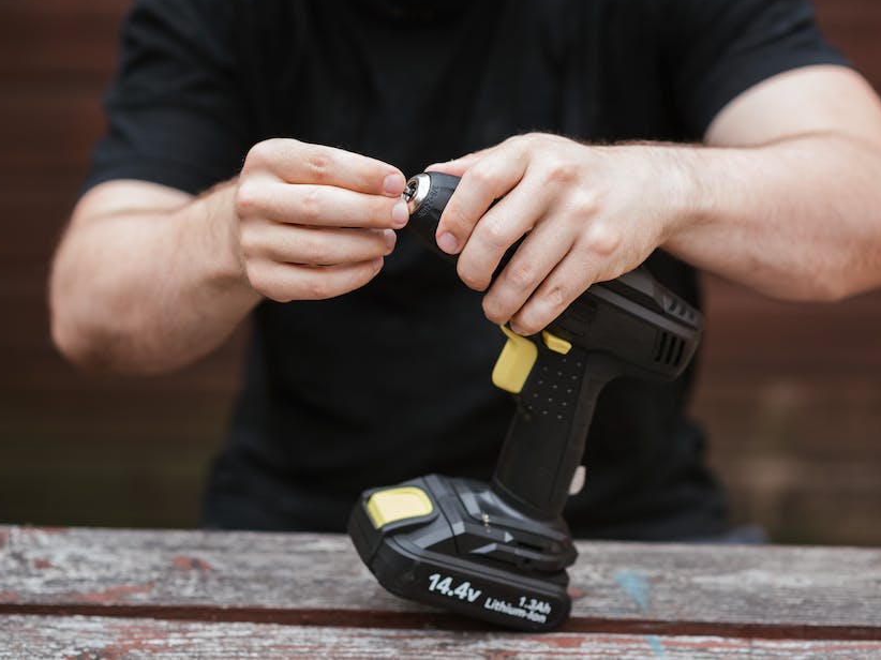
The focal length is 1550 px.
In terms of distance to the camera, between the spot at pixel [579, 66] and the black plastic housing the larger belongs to the spot at pixel [579, 66].
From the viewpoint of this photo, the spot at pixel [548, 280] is 0.743m away.
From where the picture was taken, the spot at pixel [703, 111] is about 0.992m away.
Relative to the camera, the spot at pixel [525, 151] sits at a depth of 0.739m.
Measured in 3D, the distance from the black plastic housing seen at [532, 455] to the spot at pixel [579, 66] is 0.341m.
